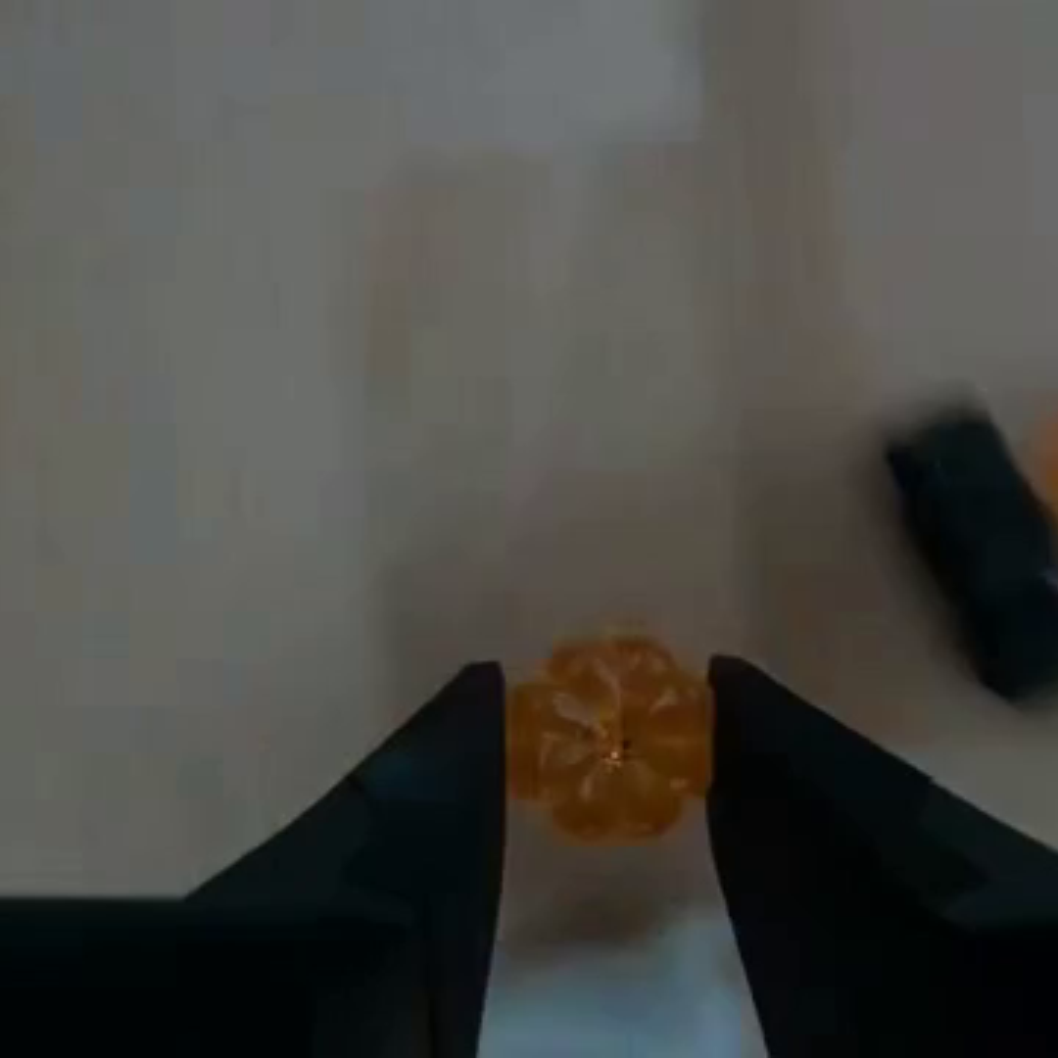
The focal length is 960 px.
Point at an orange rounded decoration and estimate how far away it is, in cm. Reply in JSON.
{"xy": [612, 709], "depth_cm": 9.5}
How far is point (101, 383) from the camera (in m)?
0.12
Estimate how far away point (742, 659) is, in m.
0.11
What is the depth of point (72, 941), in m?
0.04
